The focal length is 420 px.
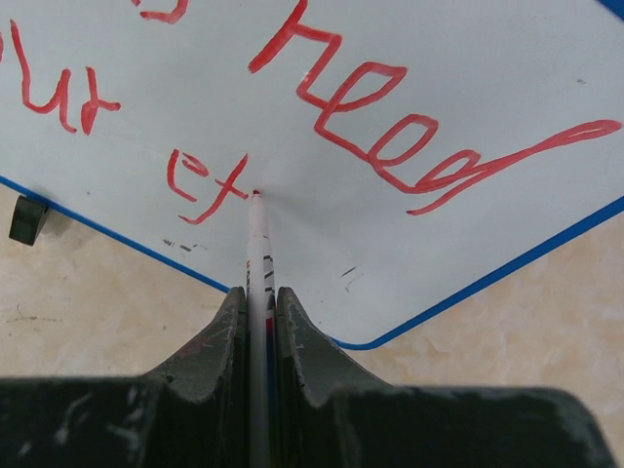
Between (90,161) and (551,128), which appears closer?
(551,128)

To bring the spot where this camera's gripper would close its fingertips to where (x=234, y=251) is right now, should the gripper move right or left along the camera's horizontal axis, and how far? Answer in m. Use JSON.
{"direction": "left", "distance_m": 0.026}

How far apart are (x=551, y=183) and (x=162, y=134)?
154mm

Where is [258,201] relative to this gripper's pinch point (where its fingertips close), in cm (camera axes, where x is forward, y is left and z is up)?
(3.5, 0.7, 3.6)

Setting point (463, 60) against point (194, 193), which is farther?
point (194, 193)

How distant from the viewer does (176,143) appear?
0.178 metres

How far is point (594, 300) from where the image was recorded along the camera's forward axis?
14.10 inches

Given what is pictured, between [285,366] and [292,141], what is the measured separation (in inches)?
4.24

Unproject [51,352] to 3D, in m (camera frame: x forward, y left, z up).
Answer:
(0.254, 0.166, -0.076)

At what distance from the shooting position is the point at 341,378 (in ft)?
0.233

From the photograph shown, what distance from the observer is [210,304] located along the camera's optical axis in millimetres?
277

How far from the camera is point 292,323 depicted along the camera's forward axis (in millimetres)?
100

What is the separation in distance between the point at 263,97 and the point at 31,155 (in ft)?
0.425

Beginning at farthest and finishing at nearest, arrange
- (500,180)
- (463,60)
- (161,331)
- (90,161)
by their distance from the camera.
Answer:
(161,331) → (90,161) → (500,180) → (463,60)

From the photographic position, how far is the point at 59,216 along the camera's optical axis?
0.810 feet

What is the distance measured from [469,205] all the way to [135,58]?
5.56 inches

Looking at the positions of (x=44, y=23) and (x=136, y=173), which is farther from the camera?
(x=136, y=173)

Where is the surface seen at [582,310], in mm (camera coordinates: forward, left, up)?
(356, -218, -62)

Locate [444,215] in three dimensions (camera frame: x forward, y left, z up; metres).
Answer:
(0.182, -0.055, 0.008)

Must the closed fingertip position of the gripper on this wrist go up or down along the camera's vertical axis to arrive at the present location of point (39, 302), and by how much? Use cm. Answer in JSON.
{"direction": "down", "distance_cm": 2.2}

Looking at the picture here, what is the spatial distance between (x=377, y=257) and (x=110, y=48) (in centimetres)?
14.6

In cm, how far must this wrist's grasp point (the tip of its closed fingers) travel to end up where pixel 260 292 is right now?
2.5

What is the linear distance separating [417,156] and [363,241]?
54 millimetres

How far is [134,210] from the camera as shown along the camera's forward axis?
8.47 inches

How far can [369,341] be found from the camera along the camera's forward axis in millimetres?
268

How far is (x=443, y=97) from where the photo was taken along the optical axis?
5.67 inches

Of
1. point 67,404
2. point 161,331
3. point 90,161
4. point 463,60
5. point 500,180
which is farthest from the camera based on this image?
point 161,331
